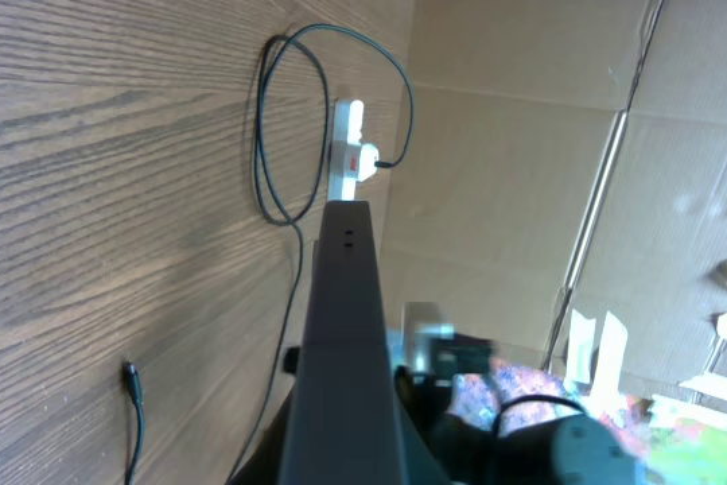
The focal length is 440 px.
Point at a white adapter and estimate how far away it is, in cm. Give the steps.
Location: (354, 155)
Opposite edges: (332, 149), (377, 152)
Span in pixels = √((377 − 332)² + (152 − 149)²) = 45 px
Physical span ≈ 6.4 cm
Distance = focal length × physical span ÷ span in pixels = 440 × 6.4 ÷ 45 = 62.6 cm
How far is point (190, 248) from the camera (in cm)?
36.2
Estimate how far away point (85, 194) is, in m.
0.256
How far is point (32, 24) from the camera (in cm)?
20.9
